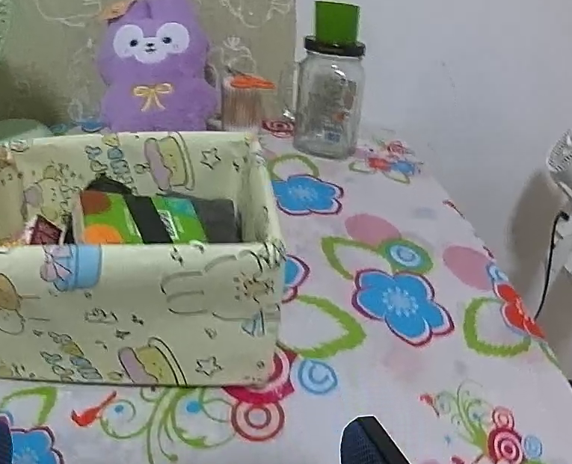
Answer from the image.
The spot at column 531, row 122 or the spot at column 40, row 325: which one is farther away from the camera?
the spot at column 531, row 122
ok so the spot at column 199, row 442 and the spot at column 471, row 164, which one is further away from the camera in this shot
the spot at column 471, row 164
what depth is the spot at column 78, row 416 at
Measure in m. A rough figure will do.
roughly 0.22m
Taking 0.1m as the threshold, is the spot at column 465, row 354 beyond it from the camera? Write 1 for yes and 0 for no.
1
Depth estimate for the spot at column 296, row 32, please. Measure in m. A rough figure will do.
roughly 0.61m
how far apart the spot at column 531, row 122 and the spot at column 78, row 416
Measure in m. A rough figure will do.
roughly 0.79m
